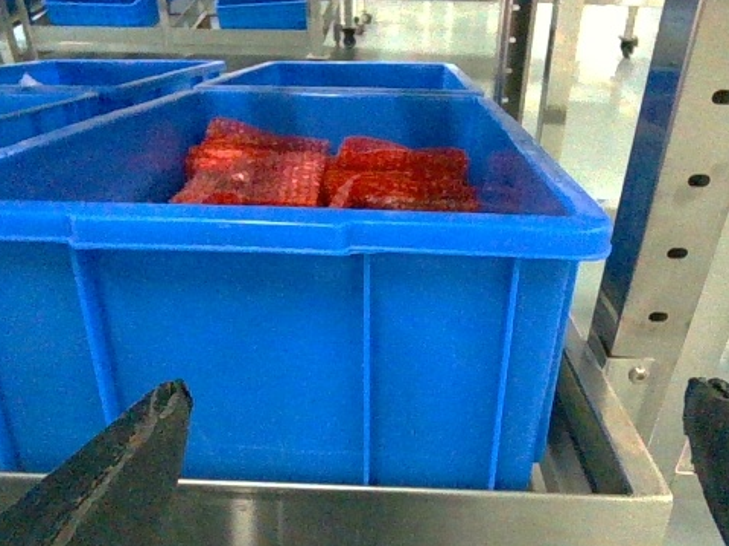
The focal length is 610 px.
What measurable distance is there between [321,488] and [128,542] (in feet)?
0.818

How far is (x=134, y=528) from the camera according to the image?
83mm

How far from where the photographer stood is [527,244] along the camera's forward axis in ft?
0.854

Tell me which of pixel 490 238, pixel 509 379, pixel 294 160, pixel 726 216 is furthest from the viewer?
pixel 294 160

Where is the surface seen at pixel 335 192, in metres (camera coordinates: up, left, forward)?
(0.079, 0.029, 0.603)

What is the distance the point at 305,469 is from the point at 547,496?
127mm

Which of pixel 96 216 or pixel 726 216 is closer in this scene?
pixel 96 216

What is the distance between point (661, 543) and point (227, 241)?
0.275 metres

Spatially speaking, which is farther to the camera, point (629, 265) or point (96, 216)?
point (629, 265)

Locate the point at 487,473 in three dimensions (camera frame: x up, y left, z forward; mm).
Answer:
(-107, -65, 324)

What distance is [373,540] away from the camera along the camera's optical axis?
1.084 ft

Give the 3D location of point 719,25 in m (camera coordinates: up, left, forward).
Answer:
(0.126, -0.180, 0.305)

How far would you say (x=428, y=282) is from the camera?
0.277 m

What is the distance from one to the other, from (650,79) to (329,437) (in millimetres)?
278

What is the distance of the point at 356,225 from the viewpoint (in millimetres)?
260

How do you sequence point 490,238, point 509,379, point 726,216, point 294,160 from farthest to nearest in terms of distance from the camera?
point 294,160 > point 726,216 > point 509,379 > point 490,238

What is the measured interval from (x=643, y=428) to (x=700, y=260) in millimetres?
146

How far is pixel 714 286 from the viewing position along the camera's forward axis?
1.377ft

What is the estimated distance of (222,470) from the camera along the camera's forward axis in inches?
13.17

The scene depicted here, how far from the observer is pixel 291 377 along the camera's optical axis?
304 millimetres

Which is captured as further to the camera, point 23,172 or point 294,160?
point 294,160

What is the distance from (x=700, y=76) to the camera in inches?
12.54

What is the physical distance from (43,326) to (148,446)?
0.825ft
